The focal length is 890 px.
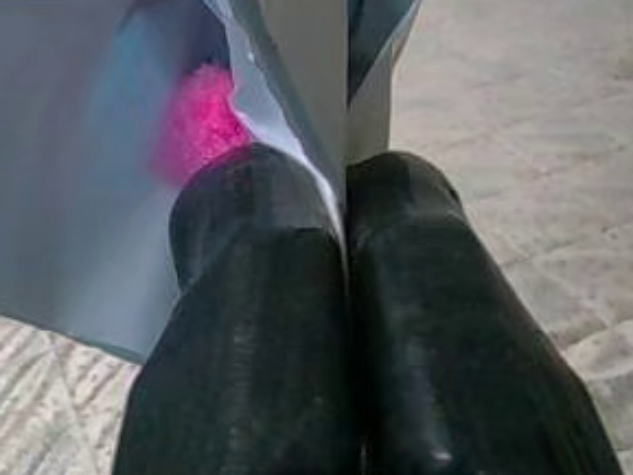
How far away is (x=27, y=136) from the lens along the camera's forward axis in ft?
0.361

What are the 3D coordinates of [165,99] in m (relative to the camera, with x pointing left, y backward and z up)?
(0.021, -0.119, 0.019)

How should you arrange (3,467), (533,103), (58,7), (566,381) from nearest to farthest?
(566,381) → (58,7) → (3,467) → (533,103)

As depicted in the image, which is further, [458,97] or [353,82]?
[458,97]

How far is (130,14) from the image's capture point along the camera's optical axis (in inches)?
4.60

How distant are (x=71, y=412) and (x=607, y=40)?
73.5 cm

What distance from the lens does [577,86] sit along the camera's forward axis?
3.170 ft

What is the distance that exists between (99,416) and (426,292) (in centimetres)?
62.7

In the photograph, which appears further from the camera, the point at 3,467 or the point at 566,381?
the point at 3,467

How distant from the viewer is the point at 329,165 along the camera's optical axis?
9.6 cm

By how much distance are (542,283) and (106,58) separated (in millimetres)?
649

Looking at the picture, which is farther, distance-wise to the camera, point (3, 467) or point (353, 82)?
point (3, 467)

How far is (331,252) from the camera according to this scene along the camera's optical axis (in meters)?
0.079

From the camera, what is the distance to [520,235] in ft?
2.554

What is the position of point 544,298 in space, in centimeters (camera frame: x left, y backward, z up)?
(-17.5, -71.5, -4.6)

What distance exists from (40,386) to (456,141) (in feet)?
1.521

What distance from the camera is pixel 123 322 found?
116 mm

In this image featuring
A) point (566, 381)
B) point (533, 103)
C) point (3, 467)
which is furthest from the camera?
point (533, 103)

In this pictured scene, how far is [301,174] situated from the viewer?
0.092 m

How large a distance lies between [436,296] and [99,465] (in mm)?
599

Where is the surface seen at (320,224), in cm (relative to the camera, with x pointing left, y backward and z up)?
(0.0, -8.3, 0.1)

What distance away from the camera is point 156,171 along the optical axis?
0.118 meters
